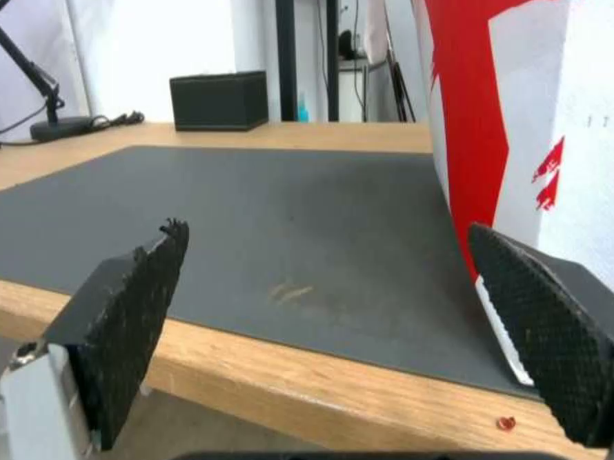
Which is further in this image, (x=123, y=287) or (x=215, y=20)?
(x=215, y=20)

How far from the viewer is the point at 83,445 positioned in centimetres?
6.3

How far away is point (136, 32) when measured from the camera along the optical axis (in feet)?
3.053

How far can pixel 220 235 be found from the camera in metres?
0.338

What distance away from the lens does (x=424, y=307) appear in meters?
0.234

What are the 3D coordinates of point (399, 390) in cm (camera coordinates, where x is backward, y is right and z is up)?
(-18.6, 5.1, -6.6)

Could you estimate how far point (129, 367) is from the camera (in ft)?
0.272

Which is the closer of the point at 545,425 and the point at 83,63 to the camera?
the point at 545,425

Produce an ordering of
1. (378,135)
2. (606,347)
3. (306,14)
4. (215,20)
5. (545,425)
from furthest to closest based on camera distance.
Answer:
(306,14)
(215,20)
(378,135)
(545,425)
(606,347)

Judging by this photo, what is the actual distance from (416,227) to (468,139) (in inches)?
5.70

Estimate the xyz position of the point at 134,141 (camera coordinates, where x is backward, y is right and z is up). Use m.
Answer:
(-0.768, -0.399, 0.155)

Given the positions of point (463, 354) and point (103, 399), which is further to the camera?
point (463, 354)

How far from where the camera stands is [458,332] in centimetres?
21.4

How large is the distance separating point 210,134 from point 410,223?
55.6 centimetres

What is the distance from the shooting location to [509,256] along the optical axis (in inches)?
3.92

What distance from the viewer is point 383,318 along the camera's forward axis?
22.8 cm

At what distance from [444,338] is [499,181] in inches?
3.19

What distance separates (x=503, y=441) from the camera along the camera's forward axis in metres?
0.156

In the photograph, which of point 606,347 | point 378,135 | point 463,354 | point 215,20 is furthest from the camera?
point 215,20

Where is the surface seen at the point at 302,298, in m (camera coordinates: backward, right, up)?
(-0.248, -0.003, -0.037)

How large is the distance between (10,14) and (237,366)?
1.287 m

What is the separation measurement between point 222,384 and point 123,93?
1.017 meters

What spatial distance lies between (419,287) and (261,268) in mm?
127
